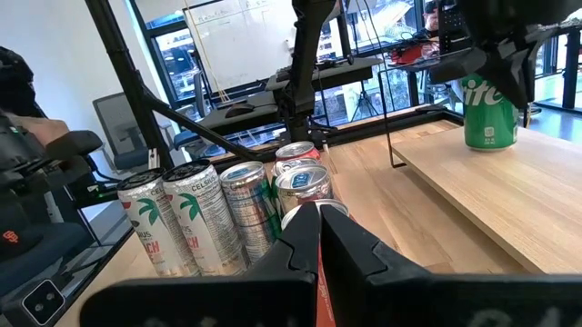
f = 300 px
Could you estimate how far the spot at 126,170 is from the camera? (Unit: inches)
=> About 120.9in.
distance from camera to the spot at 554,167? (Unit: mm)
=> About 351mm.
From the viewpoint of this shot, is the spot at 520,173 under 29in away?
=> Yes
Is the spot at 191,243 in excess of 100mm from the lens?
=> Yes
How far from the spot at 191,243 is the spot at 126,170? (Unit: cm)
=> Around 321.2cm, point to point.
